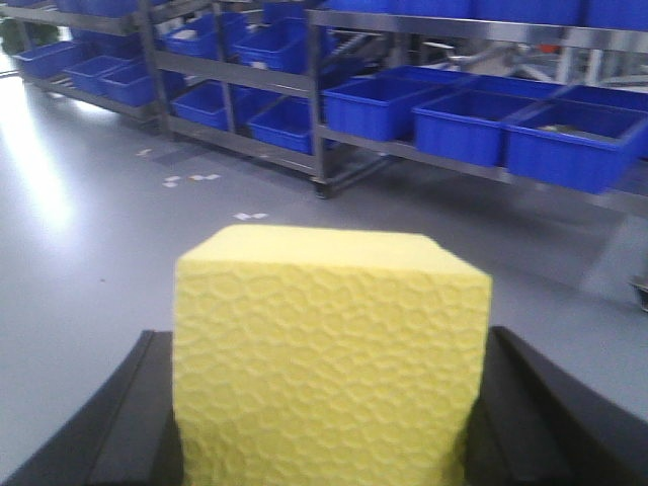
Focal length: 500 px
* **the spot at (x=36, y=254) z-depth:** 7.2 ft.
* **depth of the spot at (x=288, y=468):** 0.3 ft.
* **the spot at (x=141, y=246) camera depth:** 7.2 ft.
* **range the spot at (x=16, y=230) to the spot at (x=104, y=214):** 1.3 ft.
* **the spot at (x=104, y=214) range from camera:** 8.2 ft.
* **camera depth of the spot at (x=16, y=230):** 7.9 ft.
